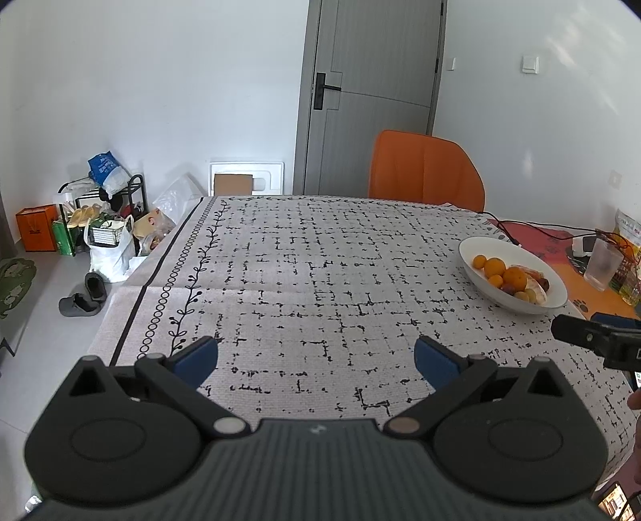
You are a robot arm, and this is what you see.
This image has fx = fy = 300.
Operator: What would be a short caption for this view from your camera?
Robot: Gripper facing a cloth-covered table
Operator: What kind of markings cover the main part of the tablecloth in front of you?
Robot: Broken, dark, maze-like lines
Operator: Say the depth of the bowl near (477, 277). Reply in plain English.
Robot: Somewhere near 14.6 inches.
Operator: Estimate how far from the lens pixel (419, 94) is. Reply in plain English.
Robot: Approximately 63.1 inches.
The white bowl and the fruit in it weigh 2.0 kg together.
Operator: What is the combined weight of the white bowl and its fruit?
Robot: 2.0 kg
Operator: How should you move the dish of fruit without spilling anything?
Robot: Keep it level and move slowly
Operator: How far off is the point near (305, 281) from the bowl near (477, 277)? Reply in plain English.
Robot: 9.3 inches
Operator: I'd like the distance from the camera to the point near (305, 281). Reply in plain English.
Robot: About 15.2 inches.
